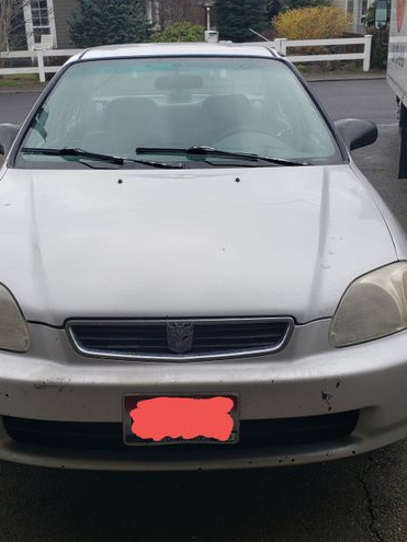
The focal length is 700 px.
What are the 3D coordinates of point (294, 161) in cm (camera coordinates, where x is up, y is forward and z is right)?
(50, 321, 41)

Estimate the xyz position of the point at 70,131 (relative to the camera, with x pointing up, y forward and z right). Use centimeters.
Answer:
(70, 347, -66)

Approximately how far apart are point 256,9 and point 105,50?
1067 inches

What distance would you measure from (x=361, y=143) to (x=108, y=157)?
4.83ft

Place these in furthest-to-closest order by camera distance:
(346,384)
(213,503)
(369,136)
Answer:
1. (369,136)
2. (213,503)
3. (346,384)

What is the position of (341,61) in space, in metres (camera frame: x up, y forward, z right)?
(6.15, 20.79, 4.05)

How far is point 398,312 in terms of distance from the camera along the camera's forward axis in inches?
91.8

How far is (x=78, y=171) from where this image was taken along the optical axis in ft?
10.2

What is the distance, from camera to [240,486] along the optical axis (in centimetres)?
265

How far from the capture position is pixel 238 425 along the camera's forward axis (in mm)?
2108

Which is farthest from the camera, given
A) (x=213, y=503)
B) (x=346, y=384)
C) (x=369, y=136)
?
(x=369, y=136)

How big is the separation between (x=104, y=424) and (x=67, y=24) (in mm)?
27717

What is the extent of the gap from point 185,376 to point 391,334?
0.71 meters

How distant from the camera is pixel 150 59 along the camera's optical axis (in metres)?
3.95

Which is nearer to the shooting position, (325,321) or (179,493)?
(325,321)

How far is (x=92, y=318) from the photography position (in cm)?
215

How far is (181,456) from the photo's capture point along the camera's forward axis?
215cm

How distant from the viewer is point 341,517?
2491 mm

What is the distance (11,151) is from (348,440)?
212 centimetres

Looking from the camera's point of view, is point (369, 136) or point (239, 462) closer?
point (239, 462)

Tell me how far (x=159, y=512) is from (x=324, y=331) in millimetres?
927

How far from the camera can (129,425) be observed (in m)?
2.09

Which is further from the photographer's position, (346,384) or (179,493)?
(179,493)
